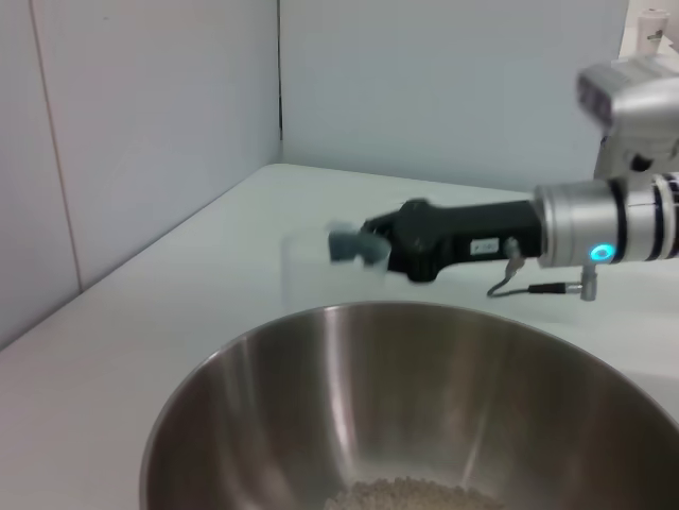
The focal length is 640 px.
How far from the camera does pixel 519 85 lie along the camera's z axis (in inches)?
28.92

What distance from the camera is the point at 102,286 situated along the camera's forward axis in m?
0.553

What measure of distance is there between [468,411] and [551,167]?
48.8cm

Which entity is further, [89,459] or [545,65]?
[545,65]

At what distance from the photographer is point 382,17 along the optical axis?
2.472 feet

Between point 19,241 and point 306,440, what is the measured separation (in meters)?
0.271

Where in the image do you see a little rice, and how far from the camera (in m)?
[408,494], 0.348 m

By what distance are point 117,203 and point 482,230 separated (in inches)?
12.57

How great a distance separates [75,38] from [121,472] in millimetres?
319

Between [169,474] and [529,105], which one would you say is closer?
[169,474]

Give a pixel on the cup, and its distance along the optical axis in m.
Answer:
(309, 265), 0.592 m

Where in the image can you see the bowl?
(319,362)

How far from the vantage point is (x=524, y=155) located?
766 millimetres

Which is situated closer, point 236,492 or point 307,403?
point 236,492

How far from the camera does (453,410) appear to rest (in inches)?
13.96

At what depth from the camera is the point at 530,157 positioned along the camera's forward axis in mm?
765

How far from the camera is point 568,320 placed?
0.514m

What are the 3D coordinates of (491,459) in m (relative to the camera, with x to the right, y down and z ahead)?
(0.084, 0.107, 0.344)

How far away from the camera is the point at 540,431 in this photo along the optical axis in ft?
1.075

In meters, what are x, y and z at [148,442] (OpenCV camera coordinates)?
(-0.071, 0.071, 0.249)
